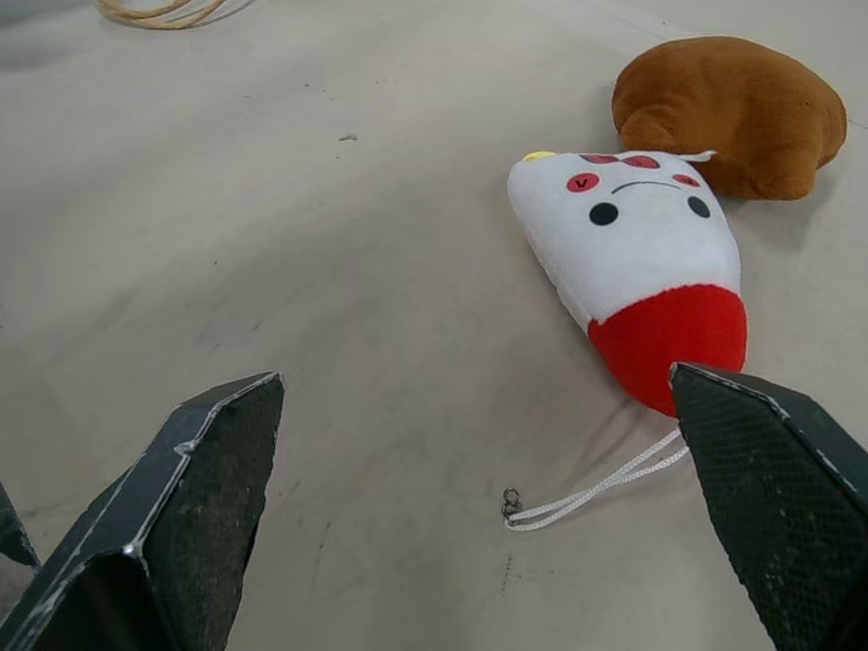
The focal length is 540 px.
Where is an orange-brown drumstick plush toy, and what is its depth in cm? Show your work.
Location: (730, 95)
Opposite edges: (629, 65), (829, 161)
Size in pixels = √((829 − 629)² + (161 − 65)²) = 222 px
True size ≈ 9.1 cm
Depth = focal length × true size ÷ size in pixels = 540 × 9.1 ÷ 222 = 22.1 cm
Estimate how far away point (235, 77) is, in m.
0.280
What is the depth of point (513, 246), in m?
0.206
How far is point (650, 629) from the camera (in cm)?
13.0
